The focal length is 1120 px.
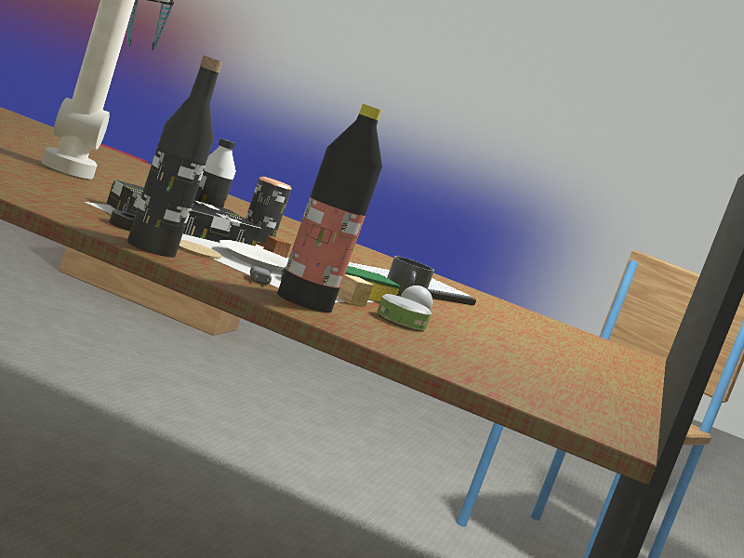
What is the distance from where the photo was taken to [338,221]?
1.65 meters

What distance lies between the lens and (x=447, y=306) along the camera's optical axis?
2201 mm

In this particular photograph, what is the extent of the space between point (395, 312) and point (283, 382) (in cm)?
213.4

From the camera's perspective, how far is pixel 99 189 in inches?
83.59

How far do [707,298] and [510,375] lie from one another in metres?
0.35

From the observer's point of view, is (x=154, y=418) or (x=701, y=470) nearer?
(x=154, y=418)

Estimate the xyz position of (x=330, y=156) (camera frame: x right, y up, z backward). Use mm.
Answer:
(-61, 180, -1646)

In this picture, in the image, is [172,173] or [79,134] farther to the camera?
[79,134]

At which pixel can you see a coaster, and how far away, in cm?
(199, 249), 181.5 cm

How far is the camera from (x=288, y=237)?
238.5 cm

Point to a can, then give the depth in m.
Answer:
(268, 206), 2.120 m

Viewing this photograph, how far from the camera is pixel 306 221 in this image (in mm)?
1663

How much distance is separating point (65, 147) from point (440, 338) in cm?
85.8

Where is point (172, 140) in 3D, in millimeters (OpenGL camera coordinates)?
(-293, 203, -1647)

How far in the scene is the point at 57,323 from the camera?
362.2cm

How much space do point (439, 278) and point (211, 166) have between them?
70.5cm

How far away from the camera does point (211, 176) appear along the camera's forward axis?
6.920 ft

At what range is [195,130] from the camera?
164.8cm
